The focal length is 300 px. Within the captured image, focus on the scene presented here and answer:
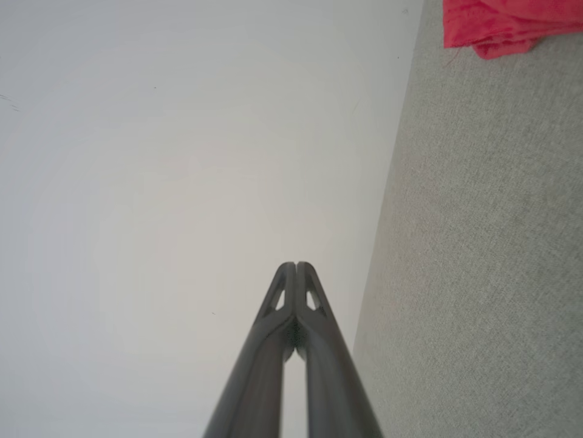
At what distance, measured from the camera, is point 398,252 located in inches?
12.66

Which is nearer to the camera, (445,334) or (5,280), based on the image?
(445,334)

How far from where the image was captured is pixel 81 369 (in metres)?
0.70

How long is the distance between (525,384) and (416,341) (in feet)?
0.40

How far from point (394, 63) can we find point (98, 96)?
0.49 m

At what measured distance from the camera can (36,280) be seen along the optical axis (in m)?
0.59

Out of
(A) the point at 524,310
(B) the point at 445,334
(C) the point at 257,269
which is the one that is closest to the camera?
(A) the point at 524,310

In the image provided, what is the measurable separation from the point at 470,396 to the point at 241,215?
0.46 m

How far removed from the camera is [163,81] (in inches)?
18.97

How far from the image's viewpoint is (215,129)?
0.52 meters

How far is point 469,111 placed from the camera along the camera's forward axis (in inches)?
7.98

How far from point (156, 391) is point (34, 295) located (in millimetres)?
370

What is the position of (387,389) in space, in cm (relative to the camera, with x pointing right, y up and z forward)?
(11.1, -19.5, 34.2)

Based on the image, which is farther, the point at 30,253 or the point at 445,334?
the point at 30,253

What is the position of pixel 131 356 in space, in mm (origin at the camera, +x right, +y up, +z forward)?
(-376, -324, 700)

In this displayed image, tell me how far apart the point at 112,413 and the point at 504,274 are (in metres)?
0.97

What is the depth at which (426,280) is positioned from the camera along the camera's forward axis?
0.844 ft

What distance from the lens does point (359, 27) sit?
1.565 feet

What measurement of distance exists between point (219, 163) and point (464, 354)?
0.46 meters

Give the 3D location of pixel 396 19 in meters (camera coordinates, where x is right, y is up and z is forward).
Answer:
(0.167, 0.319, 0.472)

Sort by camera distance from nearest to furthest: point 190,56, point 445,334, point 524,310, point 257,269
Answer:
point 524,310 < point 445,334 < point 190,56 < point 257,269

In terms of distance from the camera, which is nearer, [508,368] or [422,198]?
[508,368]

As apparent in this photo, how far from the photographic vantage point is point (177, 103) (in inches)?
19.74
